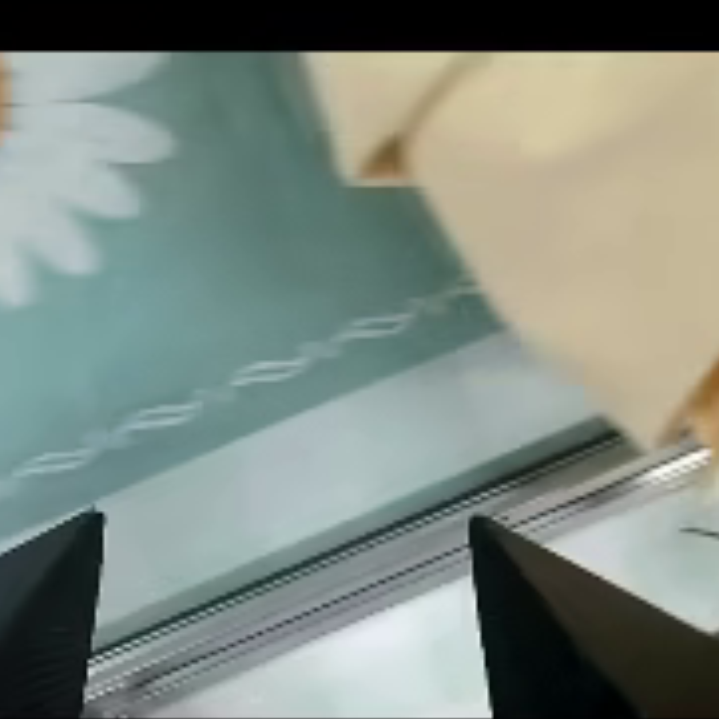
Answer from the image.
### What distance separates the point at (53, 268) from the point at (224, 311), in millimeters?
Estimated: 53 mm.

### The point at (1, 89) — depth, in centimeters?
Depth: 24.8 cm.

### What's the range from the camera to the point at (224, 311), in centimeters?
29.5 cm from the camera.

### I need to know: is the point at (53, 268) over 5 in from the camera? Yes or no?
yes

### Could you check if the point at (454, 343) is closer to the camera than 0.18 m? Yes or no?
no

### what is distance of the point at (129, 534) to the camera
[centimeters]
Maybe 32.7 cm.

